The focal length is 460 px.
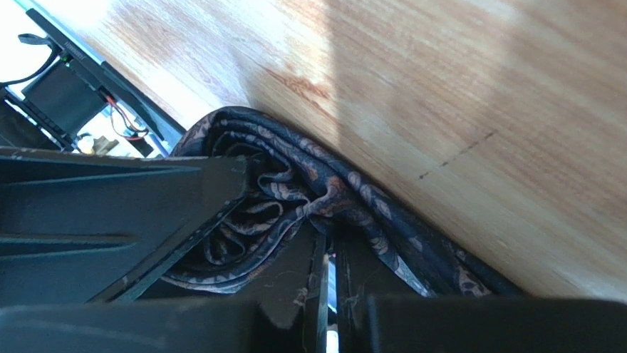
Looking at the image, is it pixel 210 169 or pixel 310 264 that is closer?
pixel 310 264

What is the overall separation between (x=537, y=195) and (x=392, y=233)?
5.4 centimetres

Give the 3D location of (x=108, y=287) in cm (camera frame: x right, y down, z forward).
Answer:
(-5.2, 2.8, 11.9)

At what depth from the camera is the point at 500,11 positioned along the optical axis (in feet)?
0.14

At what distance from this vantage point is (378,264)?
0.10 meters

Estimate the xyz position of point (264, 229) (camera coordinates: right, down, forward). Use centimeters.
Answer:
(-1.5, 1.6, 14.1)

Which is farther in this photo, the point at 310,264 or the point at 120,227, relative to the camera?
the point at 120,227

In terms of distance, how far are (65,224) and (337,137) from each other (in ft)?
0.26

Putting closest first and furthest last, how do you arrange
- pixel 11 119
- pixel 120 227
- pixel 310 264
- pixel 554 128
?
pixel 554 128
pixel 310 264
pixel 120 227
pixel 11 119

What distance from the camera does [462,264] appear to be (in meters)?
0.10

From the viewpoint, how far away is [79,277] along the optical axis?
0.12 m

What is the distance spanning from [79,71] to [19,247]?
39.0cm

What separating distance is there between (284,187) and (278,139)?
1.4cm

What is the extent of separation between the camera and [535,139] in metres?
0.06

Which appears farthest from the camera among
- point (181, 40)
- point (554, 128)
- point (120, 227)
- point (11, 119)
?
point (11, 119)

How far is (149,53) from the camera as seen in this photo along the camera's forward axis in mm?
209

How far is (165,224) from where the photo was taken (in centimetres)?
12.6

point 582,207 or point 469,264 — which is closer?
point 582,207

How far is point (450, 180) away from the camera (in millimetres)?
82

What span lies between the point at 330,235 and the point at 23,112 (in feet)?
1.44

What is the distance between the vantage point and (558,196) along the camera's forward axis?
6.1 cm

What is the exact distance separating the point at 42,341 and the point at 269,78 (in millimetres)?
87

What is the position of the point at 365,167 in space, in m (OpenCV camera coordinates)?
(0.013, -0.002, 0.112)
